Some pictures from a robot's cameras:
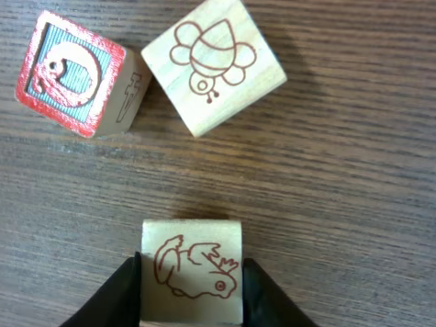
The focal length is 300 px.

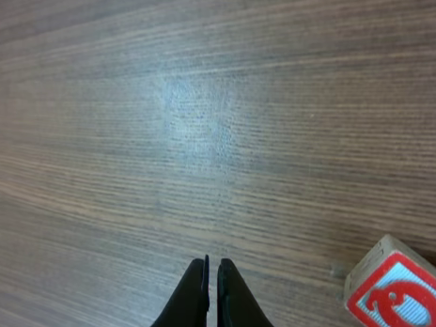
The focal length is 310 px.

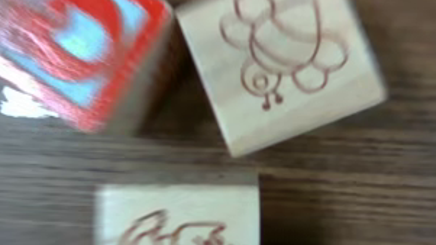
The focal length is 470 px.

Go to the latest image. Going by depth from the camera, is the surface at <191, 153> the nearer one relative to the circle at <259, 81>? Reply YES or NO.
NO

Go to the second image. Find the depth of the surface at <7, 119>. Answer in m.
0.251

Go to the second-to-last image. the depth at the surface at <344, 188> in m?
0.143

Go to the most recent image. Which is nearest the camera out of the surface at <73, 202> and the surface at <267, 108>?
surface at <267, 108>

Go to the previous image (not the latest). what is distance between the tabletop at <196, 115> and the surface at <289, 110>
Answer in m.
0.053

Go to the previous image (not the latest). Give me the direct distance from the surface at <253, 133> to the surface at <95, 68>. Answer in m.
0.125

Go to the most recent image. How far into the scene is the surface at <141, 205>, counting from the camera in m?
0.087

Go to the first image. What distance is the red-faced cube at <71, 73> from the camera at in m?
0.086

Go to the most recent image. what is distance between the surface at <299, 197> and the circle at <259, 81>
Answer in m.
0.041

